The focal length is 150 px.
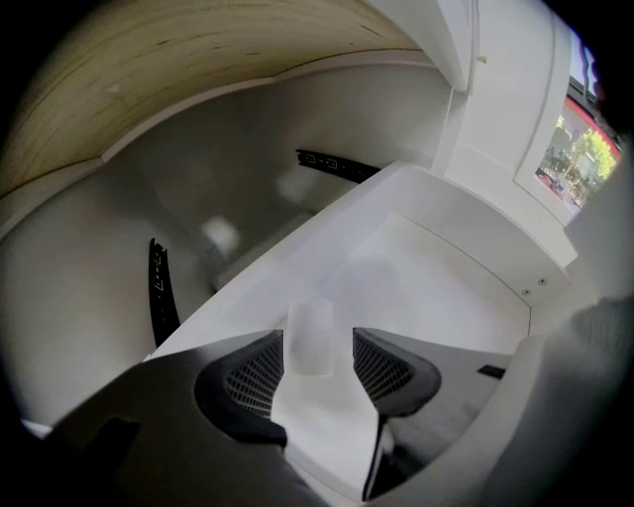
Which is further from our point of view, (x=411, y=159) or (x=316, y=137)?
(x=316, y=137)

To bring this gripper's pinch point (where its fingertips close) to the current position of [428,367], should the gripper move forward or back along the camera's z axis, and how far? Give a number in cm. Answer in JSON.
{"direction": "back", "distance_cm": 6.5}

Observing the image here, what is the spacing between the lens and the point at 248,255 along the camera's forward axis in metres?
0.393

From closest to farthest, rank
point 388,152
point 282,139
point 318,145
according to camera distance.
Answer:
point 388,152
point 318,145
point 282,139

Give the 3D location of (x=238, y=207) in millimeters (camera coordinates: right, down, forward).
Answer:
(-258, -146, 437)

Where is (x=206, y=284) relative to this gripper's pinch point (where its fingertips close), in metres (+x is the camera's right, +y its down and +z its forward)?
(-0.288, 0.027, 0.210)

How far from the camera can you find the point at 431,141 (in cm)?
13.4

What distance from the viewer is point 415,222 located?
203 mm

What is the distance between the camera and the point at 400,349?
0.209 feet

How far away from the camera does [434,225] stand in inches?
7.12

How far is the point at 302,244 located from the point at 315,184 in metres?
0.275

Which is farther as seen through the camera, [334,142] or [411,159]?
[334,142]

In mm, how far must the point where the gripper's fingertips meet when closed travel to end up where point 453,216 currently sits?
201

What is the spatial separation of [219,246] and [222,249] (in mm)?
15

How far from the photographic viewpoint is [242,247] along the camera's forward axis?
1.473 ft

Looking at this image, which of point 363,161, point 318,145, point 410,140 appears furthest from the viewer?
point 318,145

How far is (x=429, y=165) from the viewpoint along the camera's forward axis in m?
0.154

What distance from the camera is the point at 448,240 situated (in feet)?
0.574

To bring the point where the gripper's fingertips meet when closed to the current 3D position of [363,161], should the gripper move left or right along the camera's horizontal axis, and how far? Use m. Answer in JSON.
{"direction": "right", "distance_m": 0.068}

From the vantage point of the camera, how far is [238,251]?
0.443 metres

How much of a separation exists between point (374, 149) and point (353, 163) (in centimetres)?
5.0

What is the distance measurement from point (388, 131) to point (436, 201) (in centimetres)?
11.8

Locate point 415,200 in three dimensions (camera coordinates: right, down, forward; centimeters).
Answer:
(13.8, -7.4, 18.4)

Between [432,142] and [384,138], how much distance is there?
0.068 m

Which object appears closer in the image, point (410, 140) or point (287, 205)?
point (410, 140)

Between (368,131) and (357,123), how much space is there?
2.4cm

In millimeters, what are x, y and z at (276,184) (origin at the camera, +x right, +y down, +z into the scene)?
(-127, -210, 427)
